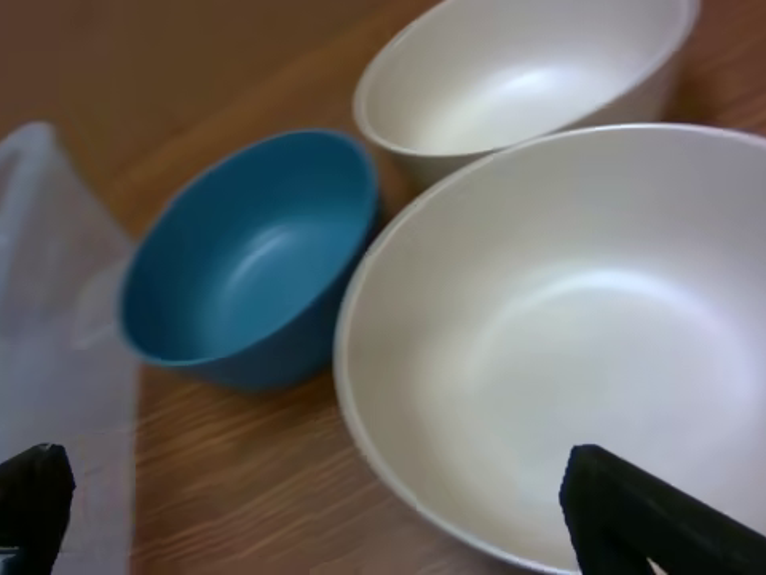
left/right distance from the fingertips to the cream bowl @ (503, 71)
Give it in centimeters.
Right 12.7 cm.
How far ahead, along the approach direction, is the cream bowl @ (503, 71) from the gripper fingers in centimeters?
30.2 cm.
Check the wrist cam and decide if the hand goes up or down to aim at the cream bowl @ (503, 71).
Up.
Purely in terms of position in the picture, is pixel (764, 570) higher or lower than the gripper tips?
Lower.
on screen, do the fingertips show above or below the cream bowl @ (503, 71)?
Below.
